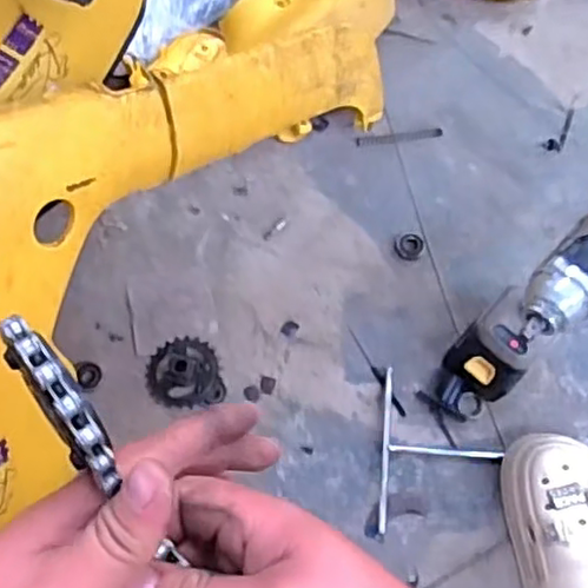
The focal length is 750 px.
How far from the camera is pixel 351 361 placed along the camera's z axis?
916 mm

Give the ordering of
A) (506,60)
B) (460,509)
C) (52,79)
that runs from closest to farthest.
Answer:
(52,79)
(460,509)
(506,60)

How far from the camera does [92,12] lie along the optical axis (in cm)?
62.6

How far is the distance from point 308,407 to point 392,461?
0.115m

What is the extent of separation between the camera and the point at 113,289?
36.71 inches

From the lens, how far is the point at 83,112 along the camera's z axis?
2.052 ft

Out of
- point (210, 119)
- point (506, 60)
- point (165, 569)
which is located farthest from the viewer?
point (506, 60)

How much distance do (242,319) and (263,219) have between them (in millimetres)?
139

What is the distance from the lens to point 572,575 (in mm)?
749

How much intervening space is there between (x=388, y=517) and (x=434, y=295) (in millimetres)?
278

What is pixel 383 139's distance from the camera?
1036mm

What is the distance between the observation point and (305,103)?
84.3cm

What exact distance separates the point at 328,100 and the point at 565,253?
332 mm

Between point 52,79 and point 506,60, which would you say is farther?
point 506,60

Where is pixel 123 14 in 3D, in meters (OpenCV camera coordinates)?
(-0.151, -0.245, 0.665)

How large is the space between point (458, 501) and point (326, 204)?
40.0 centimetres

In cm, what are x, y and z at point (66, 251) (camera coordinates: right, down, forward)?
(-20.1, -3.7, 65.7)

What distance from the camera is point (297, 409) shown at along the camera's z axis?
888 millimetres

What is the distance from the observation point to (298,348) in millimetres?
916

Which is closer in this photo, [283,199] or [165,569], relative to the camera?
[165,569]

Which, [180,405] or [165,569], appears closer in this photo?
[165,569]

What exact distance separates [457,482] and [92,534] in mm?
685

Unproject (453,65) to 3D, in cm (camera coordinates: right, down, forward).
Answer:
(21.9, -31.7, 108.4)
